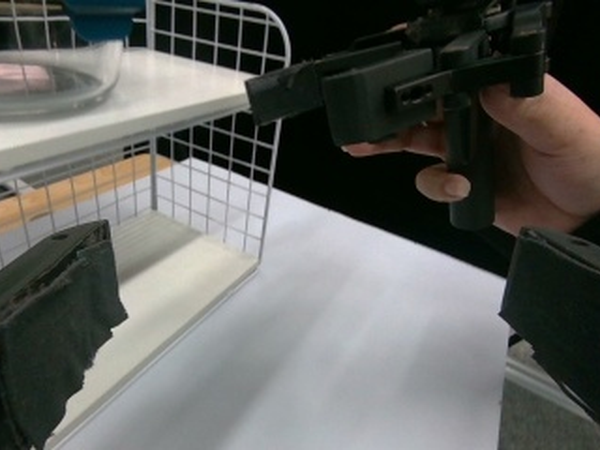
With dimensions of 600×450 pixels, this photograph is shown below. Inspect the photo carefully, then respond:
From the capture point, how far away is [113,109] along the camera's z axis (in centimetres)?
21.6

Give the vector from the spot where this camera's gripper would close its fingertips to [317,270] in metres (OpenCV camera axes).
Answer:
(0.018, 0.044, 0.346)

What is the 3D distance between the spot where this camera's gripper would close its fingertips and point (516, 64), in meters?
0.110

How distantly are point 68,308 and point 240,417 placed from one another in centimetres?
25.4

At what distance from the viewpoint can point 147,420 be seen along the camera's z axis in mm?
275

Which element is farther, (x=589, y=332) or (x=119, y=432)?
(x=119, y=432)

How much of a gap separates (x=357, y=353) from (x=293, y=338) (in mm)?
58

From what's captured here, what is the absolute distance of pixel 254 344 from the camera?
352mm

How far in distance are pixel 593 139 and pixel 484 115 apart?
50mm

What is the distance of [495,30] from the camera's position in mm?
173

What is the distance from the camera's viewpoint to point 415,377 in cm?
35.4

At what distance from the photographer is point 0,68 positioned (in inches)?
6.76

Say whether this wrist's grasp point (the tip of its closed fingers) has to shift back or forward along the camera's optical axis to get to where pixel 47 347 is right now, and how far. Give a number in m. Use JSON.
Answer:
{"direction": "back", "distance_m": 0.049}

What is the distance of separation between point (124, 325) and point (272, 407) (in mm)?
136

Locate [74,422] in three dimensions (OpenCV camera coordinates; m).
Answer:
(-0.147, 0.129, 0.254)

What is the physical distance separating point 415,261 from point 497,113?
34.7cm

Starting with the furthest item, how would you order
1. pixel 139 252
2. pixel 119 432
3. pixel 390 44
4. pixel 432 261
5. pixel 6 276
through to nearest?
1. pixel 432 261
2. pixel 139 252
3. pixel 119 432
4. pixel 390 44
5. pixel 6 276

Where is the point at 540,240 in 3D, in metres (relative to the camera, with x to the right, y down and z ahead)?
(0.048, 0.003, 0.085)

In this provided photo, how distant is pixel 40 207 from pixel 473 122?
1.532ft

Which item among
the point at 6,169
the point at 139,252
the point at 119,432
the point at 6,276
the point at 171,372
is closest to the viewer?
the point at 6,276

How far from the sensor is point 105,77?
21.5cm

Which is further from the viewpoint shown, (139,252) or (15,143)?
(139,252)

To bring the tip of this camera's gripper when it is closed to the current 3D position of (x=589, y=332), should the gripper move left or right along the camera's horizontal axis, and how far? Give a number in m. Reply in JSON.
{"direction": "right", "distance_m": 0.049}

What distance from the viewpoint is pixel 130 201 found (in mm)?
507

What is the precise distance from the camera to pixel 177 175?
0.594 meters

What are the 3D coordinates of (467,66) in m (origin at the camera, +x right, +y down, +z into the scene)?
(0.063, -0.060, 0.157)

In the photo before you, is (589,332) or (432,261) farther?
(432,261)
